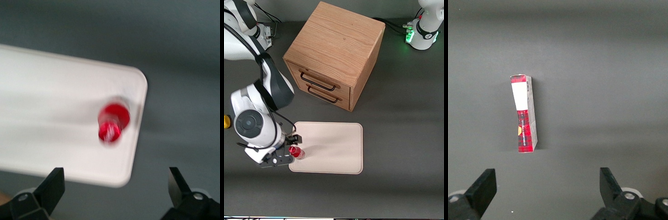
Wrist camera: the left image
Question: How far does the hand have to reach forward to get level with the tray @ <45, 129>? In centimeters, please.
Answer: 23.6 cm more.

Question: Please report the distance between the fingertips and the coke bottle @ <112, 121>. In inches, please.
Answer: The fingertips are 3.1 in from the coke bottle @ <112, 121>.

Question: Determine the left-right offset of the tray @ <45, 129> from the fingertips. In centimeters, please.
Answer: Approximately 16.9 cm to the left.

